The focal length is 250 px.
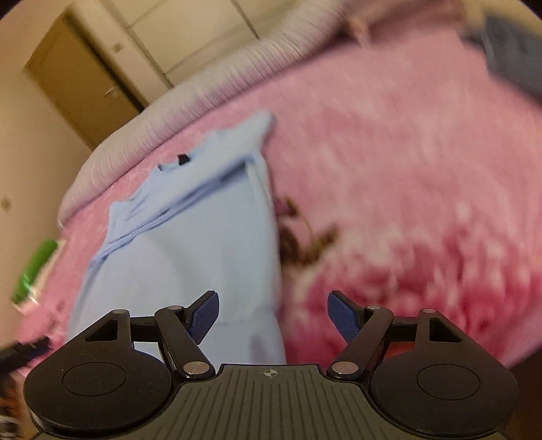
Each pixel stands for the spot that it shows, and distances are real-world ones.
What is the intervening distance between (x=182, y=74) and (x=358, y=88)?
1.959m

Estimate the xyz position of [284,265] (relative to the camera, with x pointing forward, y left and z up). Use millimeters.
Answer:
(223, -9, -31)

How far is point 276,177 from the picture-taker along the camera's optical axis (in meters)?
0.324

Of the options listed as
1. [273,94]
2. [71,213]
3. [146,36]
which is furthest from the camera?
[146,36]

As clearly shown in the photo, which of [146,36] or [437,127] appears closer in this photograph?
[437,127]

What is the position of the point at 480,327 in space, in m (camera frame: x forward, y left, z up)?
(0.117, -0.139, -0.065)

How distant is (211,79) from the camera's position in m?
0.752

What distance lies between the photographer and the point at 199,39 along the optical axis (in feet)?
5.116

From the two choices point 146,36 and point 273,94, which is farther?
point 146,36

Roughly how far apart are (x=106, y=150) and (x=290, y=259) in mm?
1088

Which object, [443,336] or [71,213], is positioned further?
[71,213]

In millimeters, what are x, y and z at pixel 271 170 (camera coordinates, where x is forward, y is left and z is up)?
(340, 4, 82)

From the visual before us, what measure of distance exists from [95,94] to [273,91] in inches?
84.03

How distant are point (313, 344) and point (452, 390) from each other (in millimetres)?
135

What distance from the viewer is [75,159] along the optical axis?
1887 mm

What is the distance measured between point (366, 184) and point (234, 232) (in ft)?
0.484

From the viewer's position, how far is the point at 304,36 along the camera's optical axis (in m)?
0.659

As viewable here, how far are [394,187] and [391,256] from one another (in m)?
0.080

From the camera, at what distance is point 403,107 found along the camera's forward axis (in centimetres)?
30.7

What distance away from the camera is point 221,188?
0.351 m

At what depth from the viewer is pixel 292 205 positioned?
0.271 meters

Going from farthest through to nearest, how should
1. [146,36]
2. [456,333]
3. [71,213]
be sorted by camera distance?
[146,36], [71,213], [456,333]

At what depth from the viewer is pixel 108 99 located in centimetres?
172.3
